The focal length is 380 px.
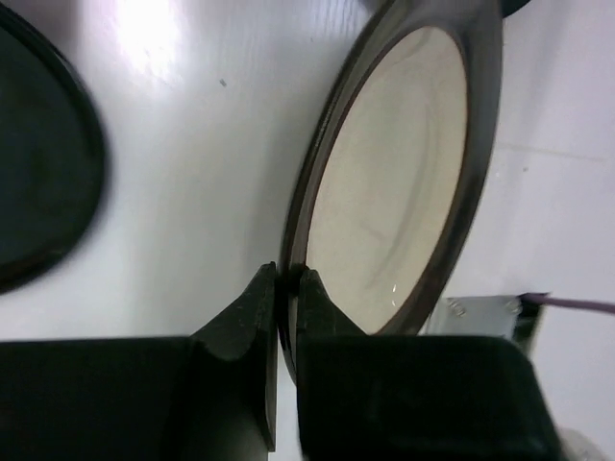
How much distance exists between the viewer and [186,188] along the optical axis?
0.228m

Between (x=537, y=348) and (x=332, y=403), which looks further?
(x=537, y=348)

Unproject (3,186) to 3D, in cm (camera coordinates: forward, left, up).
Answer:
(19.5, 16.1, 2.3)

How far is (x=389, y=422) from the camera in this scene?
1.17 inches

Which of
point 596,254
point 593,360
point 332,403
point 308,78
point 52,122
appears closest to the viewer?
point 332,403

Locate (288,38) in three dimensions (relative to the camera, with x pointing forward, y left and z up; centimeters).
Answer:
(22.1, 1.3, 11.4)

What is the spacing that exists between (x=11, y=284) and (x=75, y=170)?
0.234 feet

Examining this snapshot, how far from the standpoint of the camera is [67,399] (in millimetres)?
31

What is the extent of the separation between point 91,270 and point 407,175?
0.689 feet

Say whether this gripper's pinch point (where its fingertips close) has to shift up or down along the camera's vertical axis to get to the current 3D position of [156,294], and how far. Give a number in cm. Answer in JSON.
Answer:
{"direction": "down", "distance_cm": 2.2}

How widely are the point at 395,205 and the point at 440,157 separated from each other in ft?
0.148

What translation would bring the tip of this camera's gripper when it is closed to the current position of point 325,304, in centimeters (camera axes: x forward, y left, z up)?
(-4.6, -1.1, -0.2)

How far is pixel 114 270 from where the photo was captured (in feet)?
0.749

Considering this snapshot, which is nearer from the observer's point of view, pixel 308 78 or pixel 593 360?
pixel 308 78

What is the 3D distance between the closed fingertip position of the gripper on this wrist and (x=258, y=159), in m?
0.110

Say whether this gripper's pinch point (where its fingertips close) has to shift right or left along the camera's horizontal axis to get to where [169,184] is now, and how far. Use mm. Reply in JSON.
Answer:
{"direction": "left", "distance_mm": 78}

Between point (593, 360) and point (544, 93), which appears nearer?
point (544, 93)

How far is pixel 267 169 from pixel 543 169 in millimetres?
225

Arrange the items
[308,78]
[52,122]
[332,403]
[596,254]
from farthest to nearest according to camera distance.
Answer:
[596,254] > [308,78] > [52,122] > [332,403]

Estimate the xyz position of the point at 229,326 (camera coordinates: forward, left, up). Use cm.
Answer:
(8.8, 1.9, -2.2)

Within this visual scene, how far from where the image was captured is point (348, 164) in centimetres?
23.6

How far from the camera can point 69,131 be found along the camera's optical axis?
193mm

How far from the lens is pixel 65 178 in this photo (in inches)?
7.86

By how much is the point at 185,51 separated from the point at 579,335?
1.413 feet

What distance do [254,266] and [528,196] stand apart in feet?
0.745

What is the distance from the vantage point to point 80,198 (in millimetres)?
202

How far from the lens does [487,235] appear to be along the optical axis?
30.4cm
